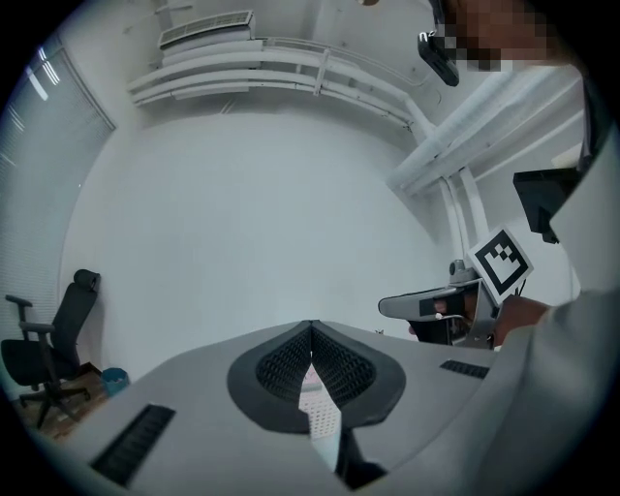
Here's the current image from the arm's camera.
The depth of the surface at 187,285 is 71.1cm.
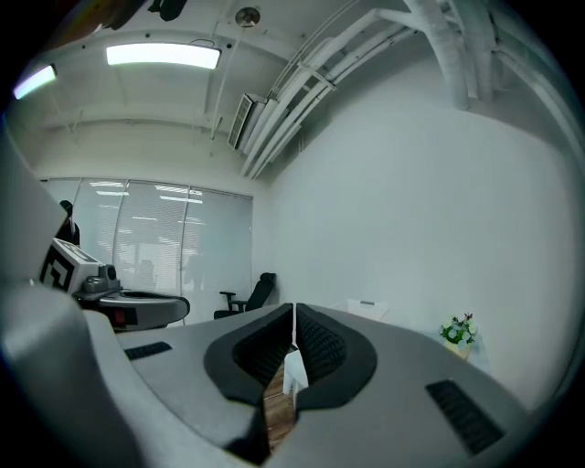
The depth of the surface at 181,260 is 171.1cm.
